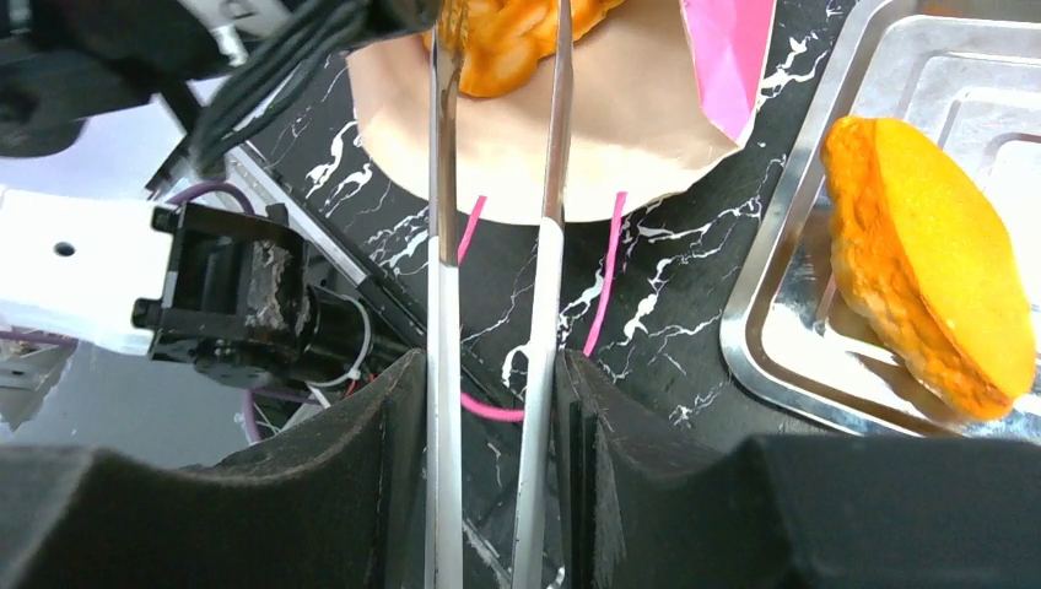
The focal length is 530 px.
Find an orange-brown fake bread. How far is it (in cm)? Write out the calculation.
Pixel: (923, 260)
Opposite edges: (867, 317), (990, 205)
Size in pixels = sqrt((990 - 867)^2 + (317 - 205)^2) = 166 px
True size ≈ 7.1 cm
Depth = focal length * true size / size in pixels = 530 * 7.1 / 166 = 22.7 cm
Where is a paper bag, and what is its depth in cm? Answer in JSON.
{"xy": [648, 144], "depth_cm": 27.4}
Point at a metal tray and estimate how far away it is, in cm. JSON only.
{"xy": [934, 64], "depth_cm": 28.8}
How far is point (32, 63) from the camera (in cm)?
9.5
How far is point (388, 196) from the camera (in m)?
0.410
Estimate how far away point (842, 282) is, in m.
0.242
